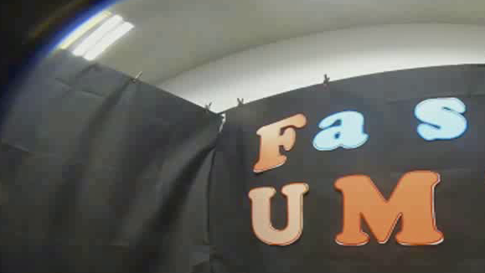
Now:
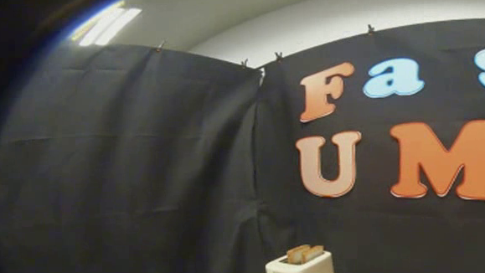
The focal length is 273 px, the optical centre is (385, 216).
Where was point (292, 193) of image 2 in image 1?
[244, 241]
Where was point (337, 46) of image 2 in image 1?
[293, 96]
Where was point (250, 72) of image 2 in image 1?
[212, 116]
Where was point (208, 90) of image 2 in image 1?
[173, 130]
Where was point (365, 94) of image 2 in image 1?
[314, 146]
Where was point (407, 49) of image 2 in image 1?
[356, 102]
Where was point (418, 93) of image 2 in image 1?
[362, 146]
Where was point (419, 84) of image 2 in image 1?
[363, 138]
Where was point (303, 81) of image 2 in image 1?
[259, 131]
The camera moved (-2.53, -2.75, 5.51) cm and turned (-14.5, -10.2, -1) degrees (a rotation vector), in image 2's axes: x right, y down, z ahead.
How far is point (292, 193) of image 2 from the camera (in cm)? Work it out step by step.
Match in image 1: (244, 241)
Lens distortion: too large to triangulate
Depth ≈ 100.9 cm
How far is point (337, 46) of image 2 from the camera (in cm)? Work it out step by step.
Match in image 1: (293, 96)
Lens distortion: too large to triangulate
Depth ≈ 81.0 cm
